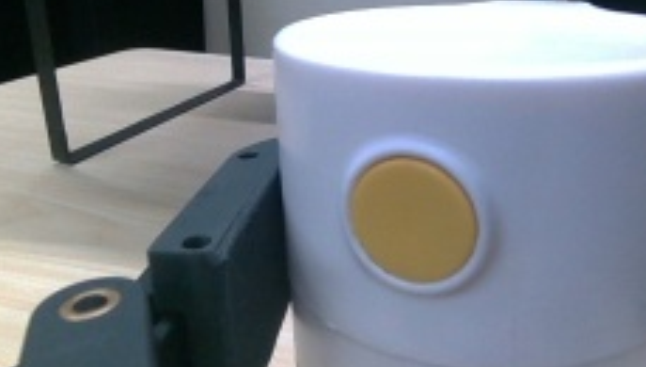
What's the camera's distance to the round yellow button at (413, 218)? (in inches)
Around 2.8 inches
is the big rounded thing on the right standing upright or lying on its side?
it's standing upright.
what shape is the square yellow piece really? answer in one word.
round
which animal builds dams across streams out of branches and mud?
beavers build dams out of branches and mud.
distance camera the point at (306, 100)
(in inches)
Around 3.0 inches
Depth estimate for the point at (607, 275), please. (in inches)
Around 2.7 inches
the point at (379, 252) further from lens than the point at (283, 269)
No
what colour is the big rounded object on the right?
it's white.
